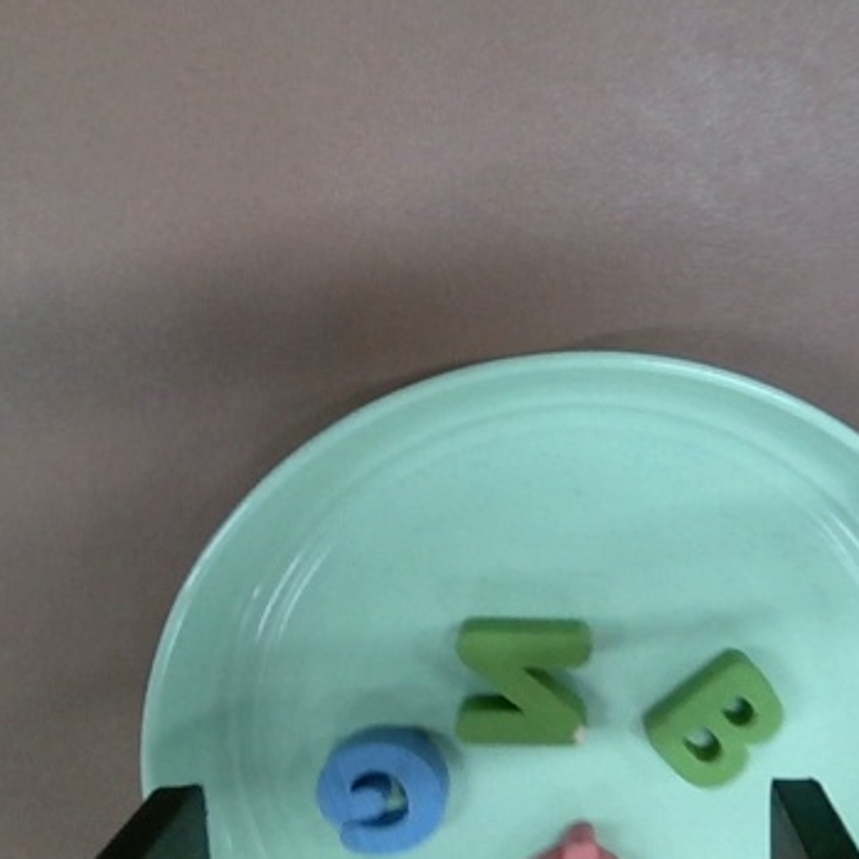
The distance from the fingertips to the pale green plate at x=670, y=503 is 84 mm.
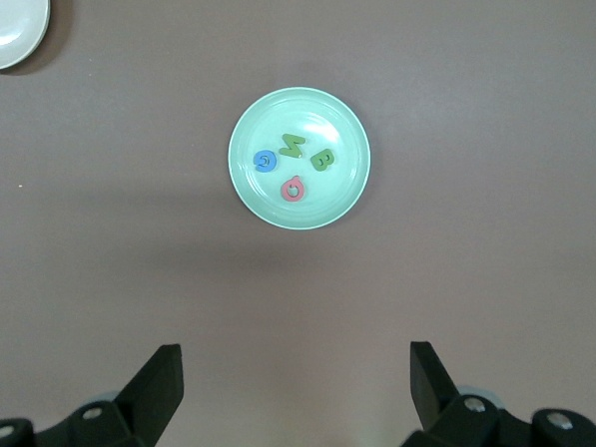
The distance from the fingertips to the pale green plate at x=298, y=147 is 422 mm.
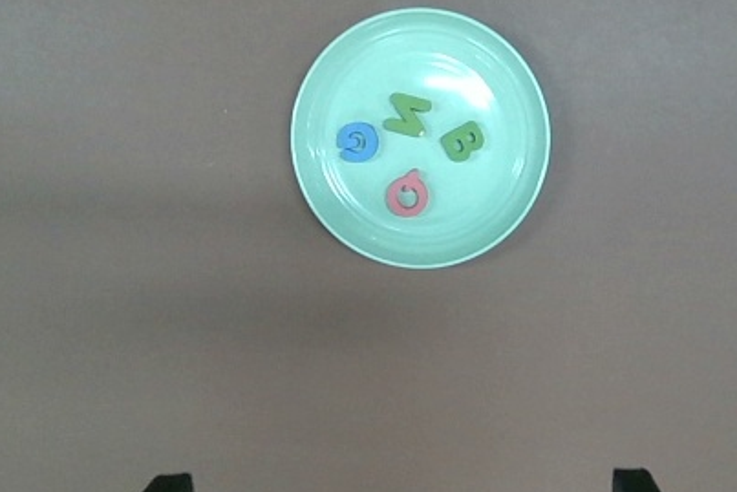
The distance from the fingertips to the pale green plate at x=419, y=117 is 423 mm.
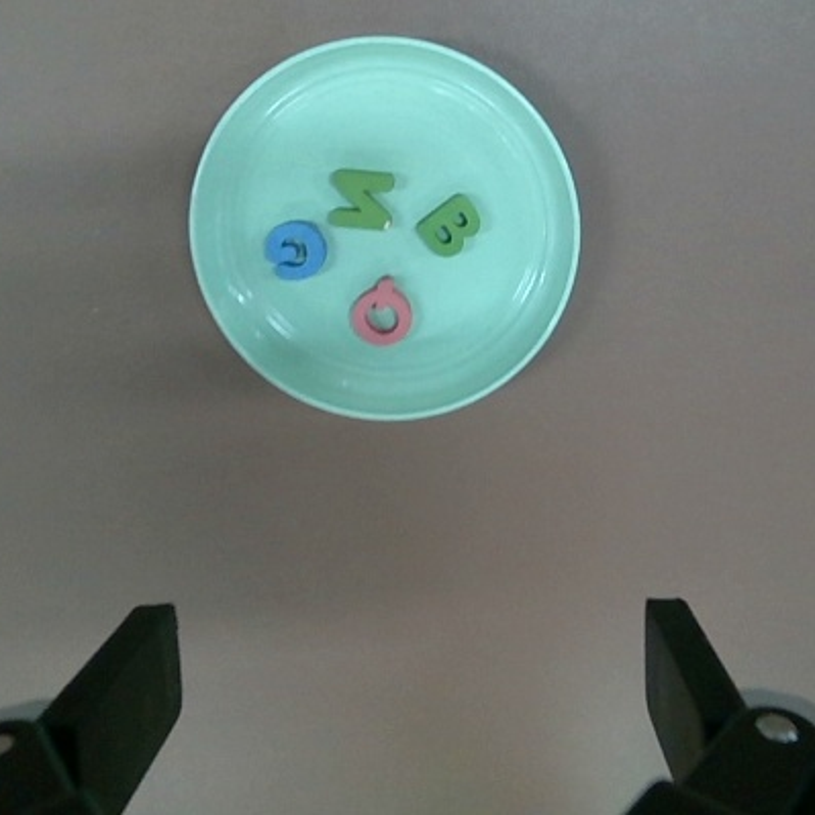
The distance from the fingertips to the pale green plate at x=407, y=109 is 294 mm.
